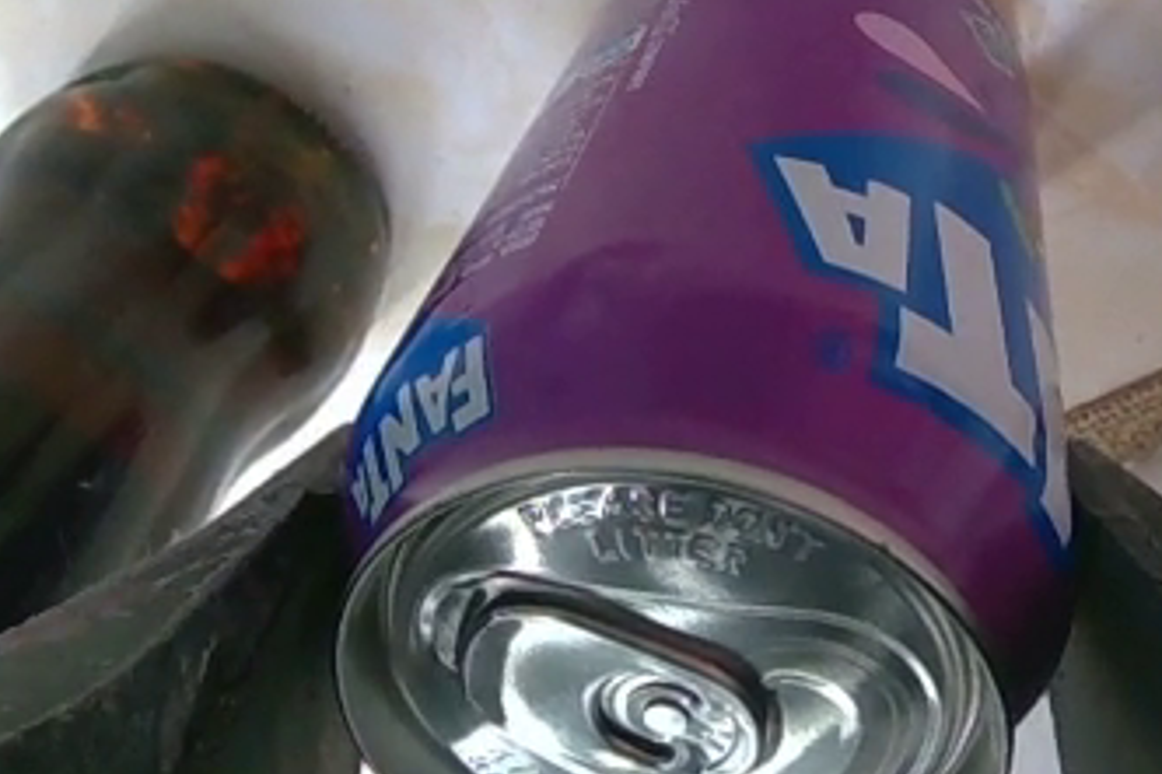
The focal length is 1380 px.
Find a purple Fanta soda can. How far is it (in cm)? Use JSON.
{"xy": [708, 618], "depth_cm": 10.2}
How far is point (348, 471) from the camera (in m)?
0.113
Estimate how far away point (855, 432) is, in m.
0.099
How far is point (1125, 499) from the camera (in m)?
0.118
